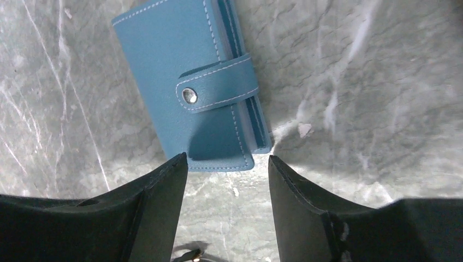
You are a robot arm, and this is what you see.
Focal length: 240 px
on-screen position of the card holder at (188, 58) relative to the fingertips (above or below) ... above
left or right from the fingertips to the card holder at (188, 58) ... left
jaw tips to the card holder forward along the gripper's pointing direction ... 3 centimeters
